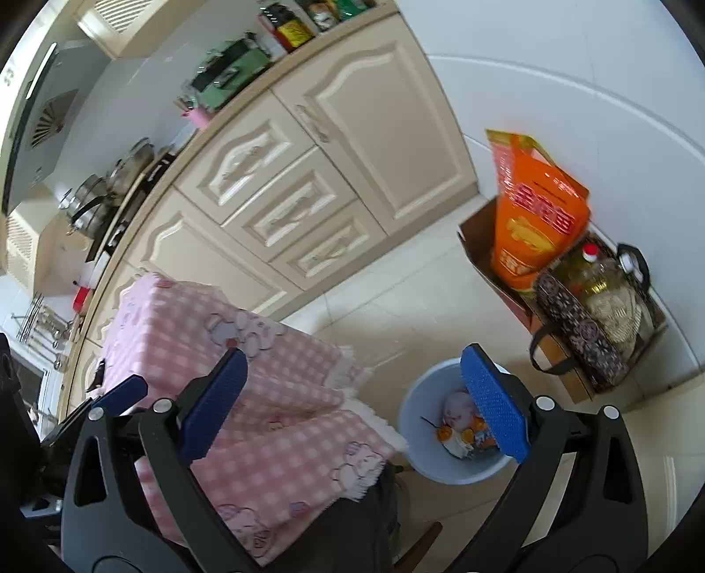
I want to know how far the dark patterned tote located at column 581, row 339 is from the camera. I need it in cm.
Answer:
33.8
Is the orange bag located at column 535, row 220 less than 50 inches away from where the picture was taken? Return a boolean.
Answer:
true
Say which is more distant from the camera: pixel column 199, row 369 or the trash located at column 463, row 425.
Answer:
trash located at column 463, row 425
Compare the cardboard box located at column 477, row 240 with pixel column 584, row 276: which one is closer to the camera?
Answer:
pixel column 584, row 276
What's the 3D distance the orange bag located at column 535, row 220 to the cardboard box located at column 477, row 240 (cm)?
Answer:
25.1
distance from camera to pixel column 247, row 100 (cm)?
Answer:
56.7
